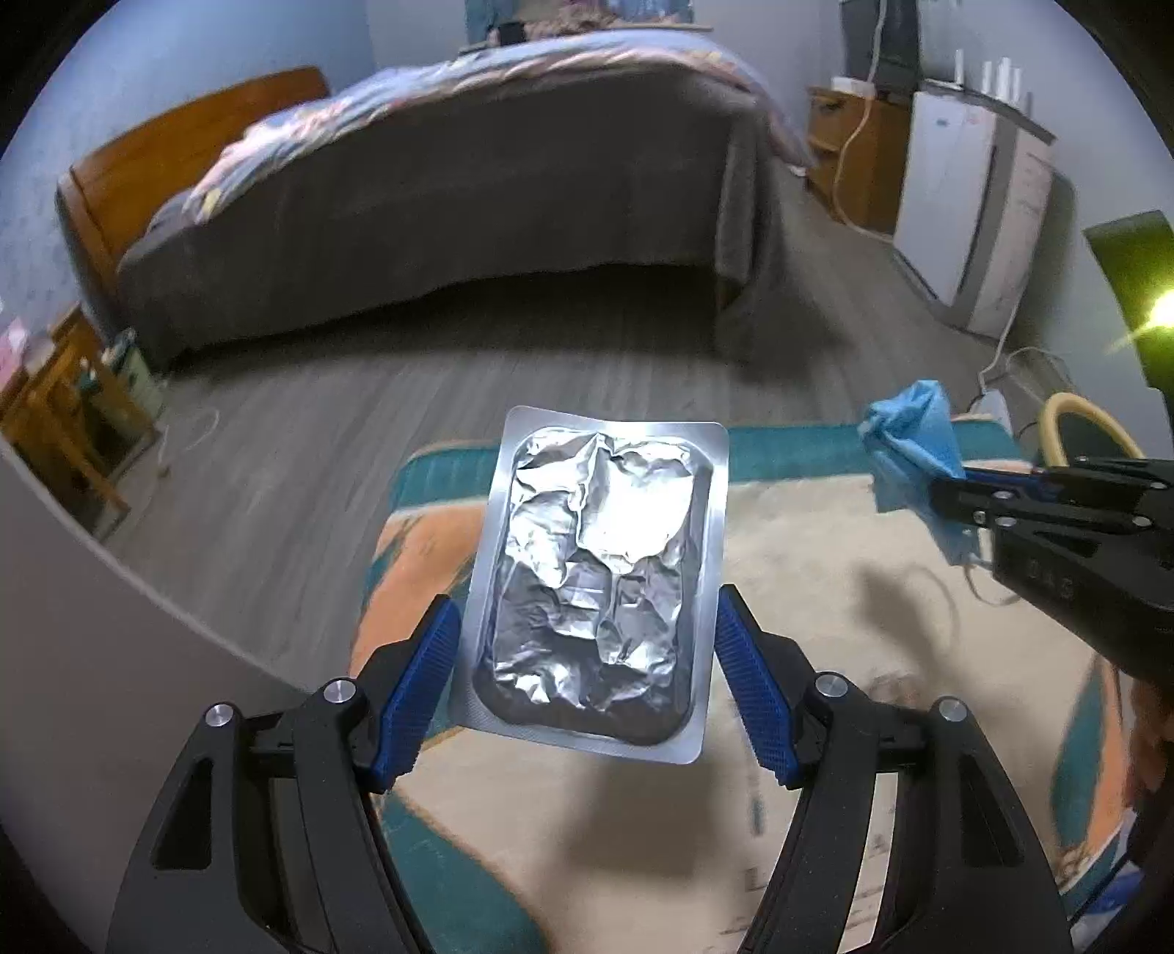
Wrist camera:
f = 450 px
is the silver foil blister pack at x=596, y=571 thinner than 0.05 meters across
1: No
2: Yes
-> 1
